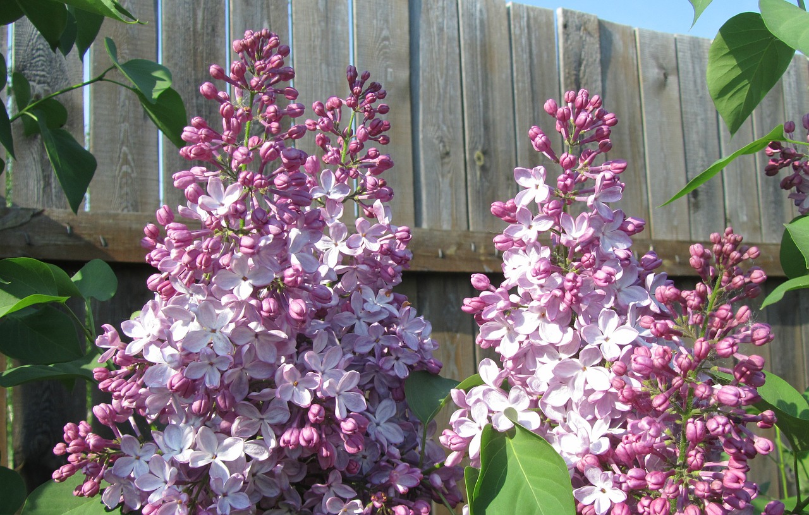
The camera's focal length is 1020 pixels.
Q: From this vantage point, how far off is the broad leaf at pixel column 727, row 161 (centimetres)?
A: 41 centimetres
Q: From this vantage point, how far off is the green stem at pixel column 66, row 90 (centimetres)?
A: 56 centimetres
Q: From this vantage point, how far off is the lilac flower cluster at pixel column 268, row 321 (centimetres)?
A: 42 centimetres
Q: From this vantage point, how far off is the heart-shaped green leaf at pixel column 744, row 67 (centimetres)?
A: 48 centimetres
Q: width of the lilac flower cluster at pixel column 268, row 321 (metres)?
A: 0.14 metres
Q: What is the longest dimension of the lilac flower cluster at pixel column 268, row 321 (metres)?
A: 0.20 metres
